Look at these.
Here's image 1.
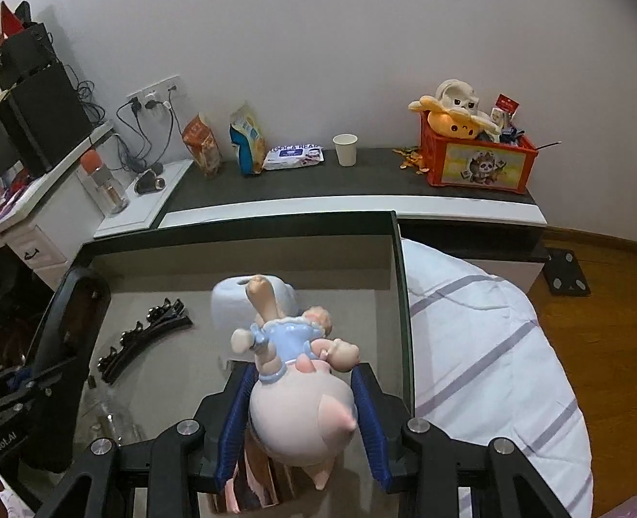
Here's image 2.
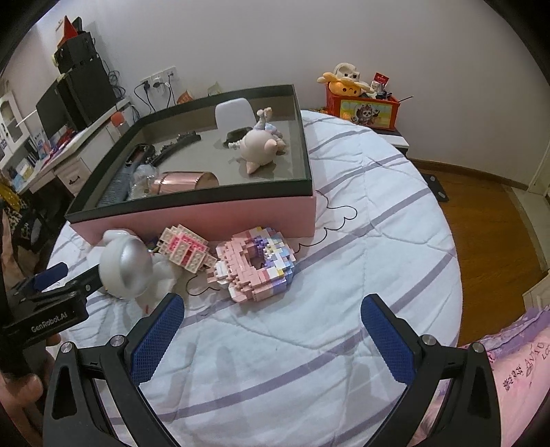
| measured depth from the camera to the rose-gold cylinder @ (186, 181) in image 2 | 6 in |
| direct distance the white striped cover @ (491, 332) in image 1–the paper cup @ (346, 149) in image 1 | 31 in |
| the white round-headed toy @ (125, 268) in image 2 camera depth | 4 in |
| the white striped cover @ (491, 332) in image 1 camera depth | 7 in |
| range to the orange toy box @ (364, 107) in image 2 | 29 in |
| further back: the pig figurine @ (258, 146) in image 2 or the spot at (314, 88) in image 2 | The spot at (314, 88) in image 2 |
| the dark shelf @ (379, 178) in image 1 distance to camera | 33 in |
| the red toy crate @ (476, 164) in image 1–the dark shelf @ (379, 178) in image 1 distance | 11 in |
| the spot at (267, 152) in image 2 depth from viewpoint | 8 in |
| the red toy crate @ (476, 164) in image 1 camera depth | 28 in |
